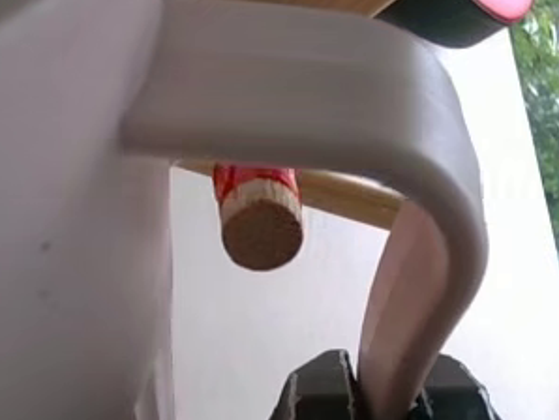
Could you estimate how far pixel <436, 218> is from the camera in m? No need to be exact. Tell me briefly.
Pixel <436, 218> sits about 0.06 m away.
Camera-to-pixel <353, 98> range in m? No need to be exact. Tell me briefly.
Roughly 0.06 m from the viewpoint.
Estimate the camera's range to pixel <364, 40>. Measure in m. No need to be exact. Tell me briefly.
About 0.06 m.
Who's farther from the camera here, pixel <23, 98> or pixel <468, 419>? Tell me briefly.
I'd go with pixel <468, 419>.
How far does pixel <134, 122> sit from pixel <23, 98> in m? No need to be exact. Tell me briefly.
Estimated: 0.01 m.
Pixel <134, 122>: more than 0.1 m from the lens or not? (Y/N)
N
